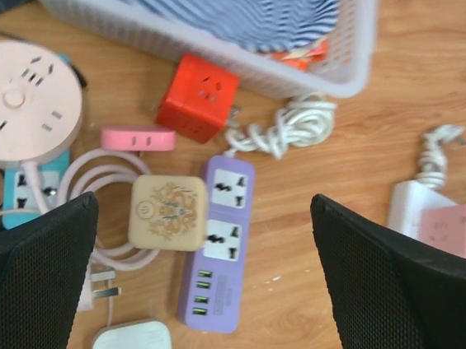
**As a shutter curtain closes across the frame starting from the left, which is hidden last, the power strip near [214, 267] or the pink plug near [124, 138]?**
The power strip

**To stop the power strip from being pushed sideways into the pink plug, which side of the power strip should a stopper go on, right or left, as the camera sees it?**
Left

